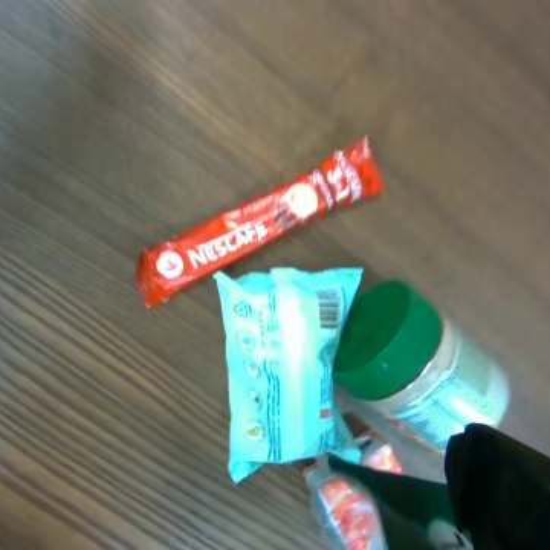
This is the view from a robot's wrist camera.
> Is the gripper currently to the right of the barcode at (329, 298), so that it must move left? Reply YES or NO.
NO
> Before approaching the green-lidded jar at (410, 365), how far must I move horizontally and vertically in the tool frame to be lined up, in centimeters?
Right: 10 cm and down: 8 cm
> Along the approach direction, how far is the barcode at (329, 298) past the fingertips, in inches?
7 in
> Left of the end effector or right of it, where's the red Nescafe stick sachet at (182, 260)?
Left
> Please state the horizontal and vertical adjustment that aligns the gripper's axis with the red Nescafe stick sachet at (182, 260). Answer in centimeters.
Left: 2 cm and down: 4 cm
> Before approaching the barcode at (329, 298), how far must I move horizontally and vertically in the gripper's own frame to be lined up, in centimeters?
Right: 6 cm and down: 6 cm
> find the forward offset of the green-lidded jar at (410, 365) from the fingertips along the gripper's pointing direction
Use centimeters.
13 cm
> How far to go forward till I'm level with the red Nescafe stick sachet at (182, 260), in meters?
0.18 m
